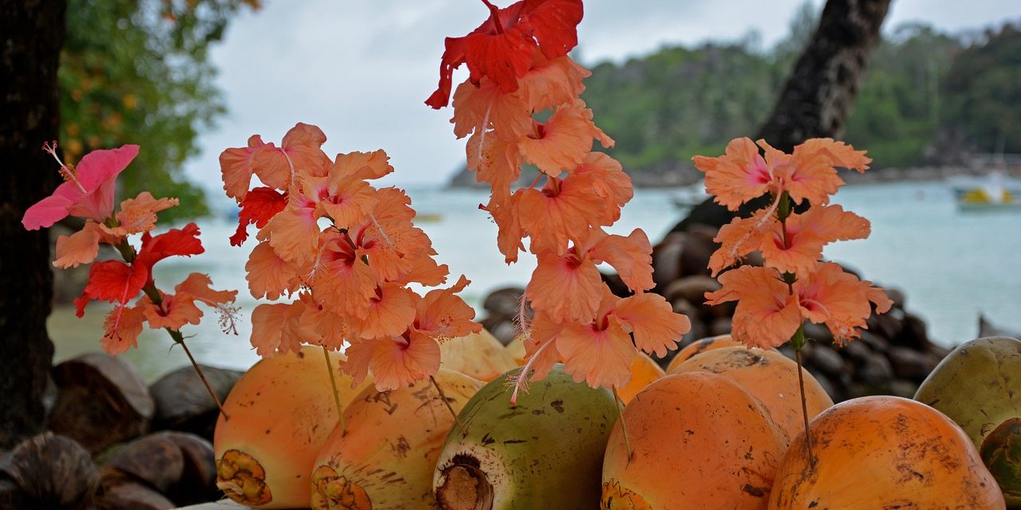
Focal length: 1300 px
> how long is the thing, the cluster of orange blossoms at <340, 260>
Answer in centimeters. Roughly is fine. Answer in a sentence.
End to end, the cluster of orange blossoms at <340, 260> spans about 23 centimetres.
